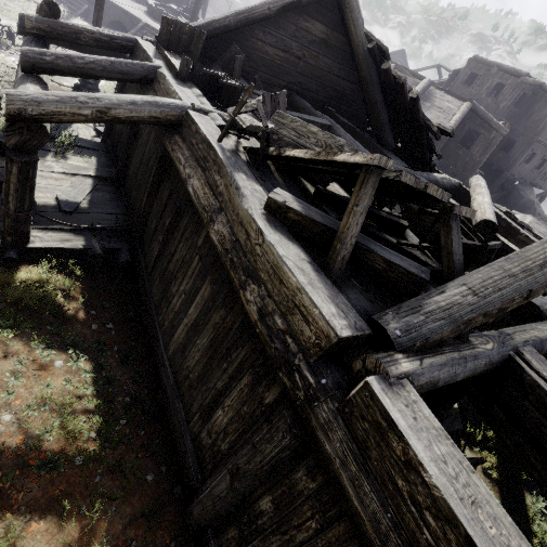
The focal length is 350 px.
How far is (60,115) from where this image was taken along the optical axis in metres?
4.55

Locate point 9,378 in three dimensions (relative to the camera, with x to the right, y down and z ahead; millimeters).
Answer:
(-3507, 1384, 4462)

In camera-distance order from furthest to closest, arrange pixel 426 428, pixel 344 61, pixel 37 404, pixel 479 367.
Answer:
pixel 344 61 > pixel 37 404 > pixel 479 367 > pixel 426 428

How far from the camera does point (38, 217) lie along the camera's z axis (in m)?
6.44

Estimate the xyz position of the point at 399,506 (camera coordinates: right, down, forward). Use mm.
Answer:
(786, 1468, 2331)

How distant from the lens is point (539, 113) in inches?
997

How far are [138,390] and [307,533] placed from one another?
334 centimetres

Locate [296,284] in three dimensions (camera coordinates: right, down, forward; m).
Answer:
(0.20, 0.09, 3.19)

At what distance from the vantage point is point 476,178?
10917 millimetres

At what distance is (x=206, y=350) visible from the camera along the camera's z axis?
14.6 ft

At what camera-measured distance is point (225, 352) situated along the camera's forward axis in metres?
4.10

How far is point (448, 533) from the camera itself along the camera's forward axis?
209 centimetres

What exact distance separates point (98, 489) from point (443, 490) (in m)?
3.84

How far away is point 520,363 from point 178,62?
7.86 m

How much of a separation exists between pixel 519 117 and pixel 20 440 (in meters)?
33.5

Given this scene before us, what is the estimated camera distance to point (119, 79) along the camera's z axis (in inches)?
257

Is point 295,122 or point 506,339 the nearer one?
point 506,339

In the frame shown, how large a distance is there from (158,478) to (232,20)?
1003 cm

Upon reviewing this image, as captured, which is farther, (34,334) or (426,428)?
(34,334)

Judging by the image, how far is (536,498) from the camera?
8.11 metres

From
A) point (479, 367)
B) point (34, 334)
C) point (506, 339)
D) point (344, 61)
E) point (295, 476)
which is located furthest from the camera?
point (344, 61)

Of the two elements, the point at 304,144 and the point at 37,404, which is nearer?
the point at 37,404

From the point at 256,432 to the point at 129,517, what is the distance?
2.04 m
